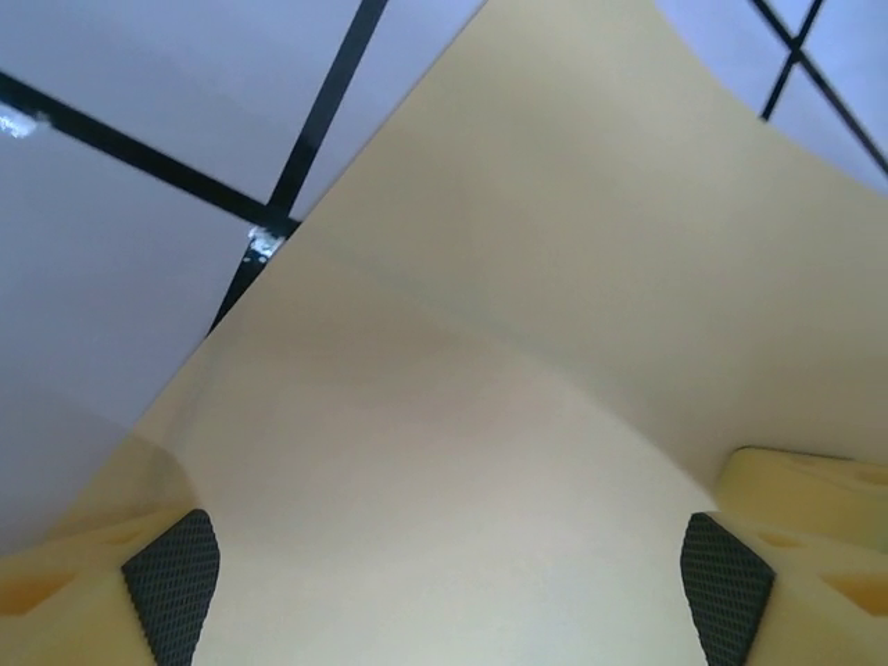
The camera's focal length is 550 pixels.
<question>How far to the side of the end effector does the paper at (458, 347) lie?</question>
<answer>0.002 m to the right</answer>
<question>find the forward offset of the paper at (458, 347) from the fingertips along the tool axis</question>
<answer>about 0.032 m</answer>
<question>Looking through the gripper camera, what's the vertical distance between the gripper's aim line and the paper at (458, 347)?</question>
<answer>0.019 m up</answer>
